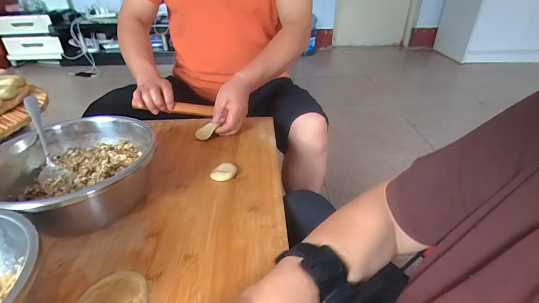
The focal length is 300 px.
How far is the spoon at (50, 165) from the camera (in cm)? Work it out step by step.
Opposite edges: (32, 95), (52, 179)
Actual span parallel to the image plane: about 14.9 cm
Span in the image = sqrt((52 - 32)^2 + (179 - 95)^2) = 86 px
Depth = focal length * actual span / span in the image = 300 * 14.9 / 86 = 52.0 cm
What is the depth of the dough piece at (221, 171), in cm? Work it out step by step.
Opposite edges: (210, 173), (237, 172)
Actual span parallel to the image plane: about 5.0 cm
Span in the image = sqrt((237 - 210)^2 + (173 - 172)^2) = 27 px
Depth = focal length * actual span / span in the image = 300 * 5.0 / 27 = 55.6 cm
